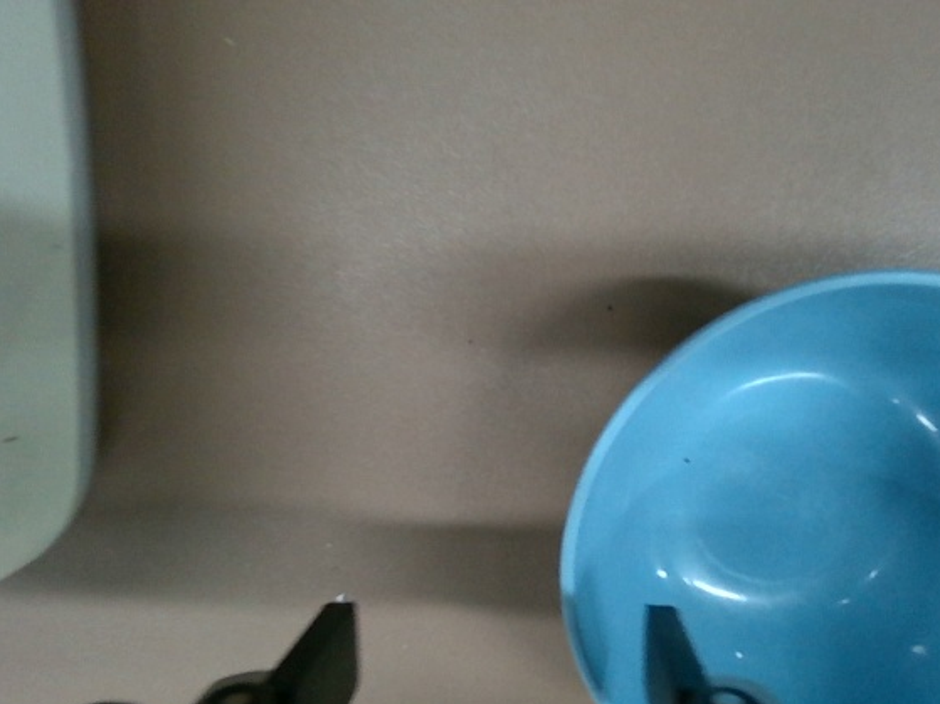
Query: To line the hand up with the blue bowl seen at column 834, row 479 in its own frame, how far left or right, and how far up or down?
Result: 9.5cm right; 4.0cm up
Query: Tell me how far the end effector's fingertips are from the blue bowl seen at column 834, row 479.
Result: 10.7cm
